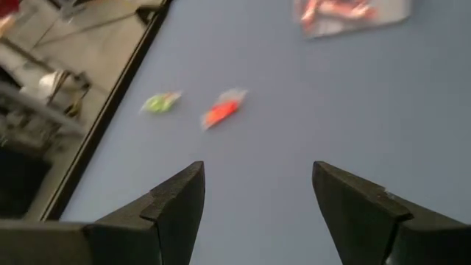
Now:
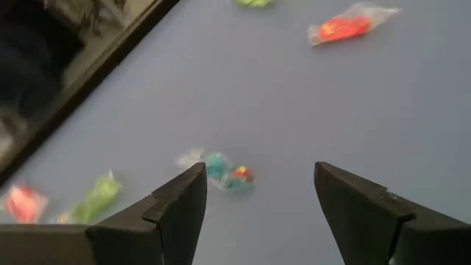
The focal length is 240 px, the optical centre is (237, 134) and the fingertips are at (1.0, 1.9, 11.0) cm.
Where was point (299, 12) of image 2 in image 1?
[192, 107]
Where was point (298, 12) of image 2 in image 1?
[192, 107]
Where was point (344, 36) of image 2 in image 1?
[222, 117]
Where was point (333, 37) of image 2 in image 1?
[217, 119]
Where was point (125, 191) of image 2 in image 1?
out of view
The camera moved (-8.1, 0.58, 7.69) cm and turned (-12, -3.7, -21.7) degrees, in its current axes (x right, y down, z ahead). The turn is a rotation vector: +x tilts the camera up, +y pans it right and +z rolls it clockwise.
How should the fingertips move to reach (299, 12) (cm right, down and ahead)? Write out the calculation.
In image 1: (192, 107)
Lens distortion: small
Without the rotation = (192, 107) rotated by (12, 3.7, 21.7) degrees = (229, 43)
Shift in x = 229 - 299 = -70 px
Pixels from centre = 229 - 237 = -8 px
Depth = (focal length · move right - pixels from centre · move ahead) / shift = (240 · (-8.1) - (-8) · 7.69) / (-70) = (-1944 - (-61.52)) / (-70) = -1882.48 / (-70) = 26.9 cm
Right of the camera = (x - centre x) · depth / focal length = (299 - 237) · 26.9 / 240 = 6.9 cm
Down from the camera = (y - centre y) · depth / focal length = (12 - 134) · 26.9 / 240 = -13.7 cm
Offset = (right, down, depth) - fingertips = (6.9, -13.7, 26.9) - (1.0, 1.9, 11.0) = (5.9, -15.6, 15.9) cm
Would closing now pinch that exact spot? no
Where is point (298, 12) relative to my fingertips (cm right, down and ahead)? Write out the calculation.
In image 1: (192, 107)
Lens distortion: small
Without the rotation = (192, 107) rotated by (12, 3.7, 21.7) degrees = (229, 43)
Shift in x = 229 - 298 = -69 px
Pixels from centre = 229 - 237 = -8 px
Depth = (focal length · move right - pixels from centre · move ahead) / shift = (240 · (-8.1) - (-8) · 7.69) / (-69) = (-1944 - (-61.52)) / (-69) = -1882.48 / (-69) = 27.3 cm
Right of the camera ≈ 7.0 cm
Down from the camera ≈ -14.1 cm
Offset = (right, down, depth) - fingertips = (7.0, -14.1, 27.3) - (1.0, 1.9, 11.0) = (6.0, -16.0, 16.3) cm
Would closing now pinch that exact spot? no
